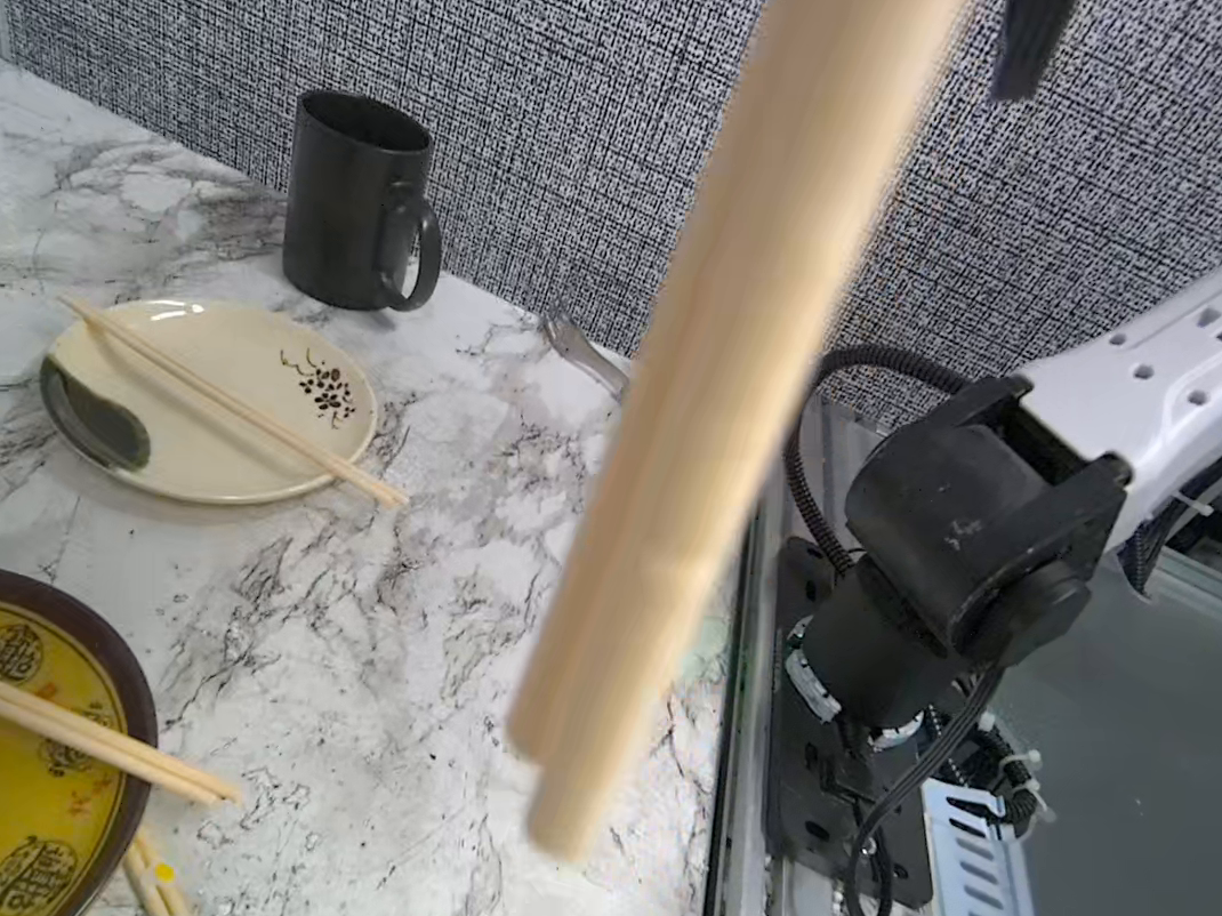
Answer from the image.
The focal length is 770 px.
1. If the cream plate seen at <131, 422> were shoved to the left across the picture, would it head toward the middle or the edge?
the edge
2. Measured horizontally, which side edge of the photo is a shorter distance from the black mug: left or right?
left
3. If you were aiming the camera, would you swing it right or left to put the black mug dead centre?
left
